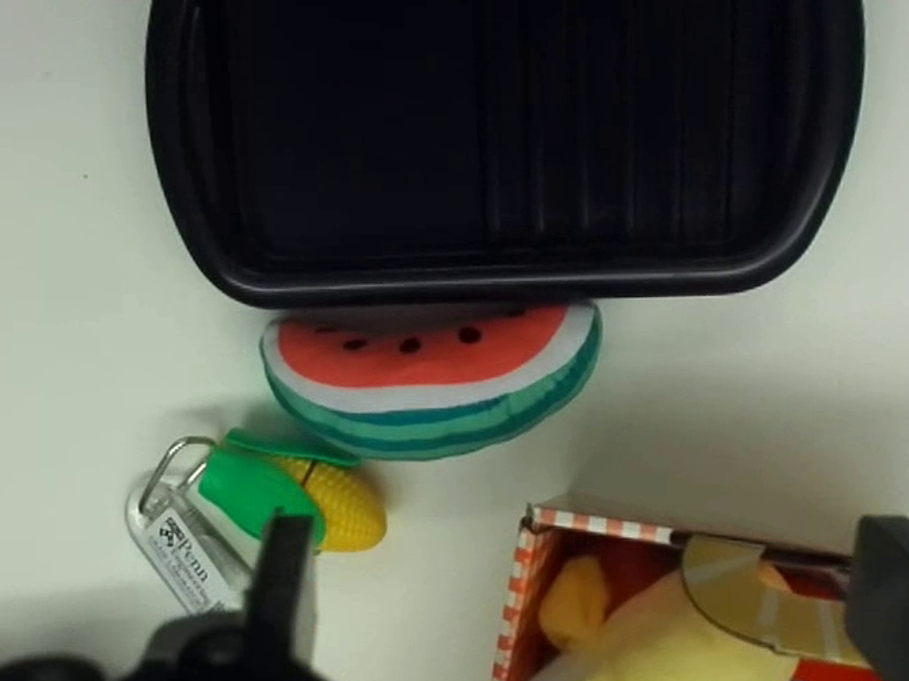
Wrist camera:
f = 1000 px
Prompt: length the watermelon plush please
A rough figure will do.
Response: 12 centimetres

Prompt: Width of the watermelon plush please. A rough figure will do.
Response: 5 centimetres

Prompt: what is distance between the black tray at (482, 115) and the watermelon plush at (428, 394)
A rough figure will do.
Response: 11 centimetres

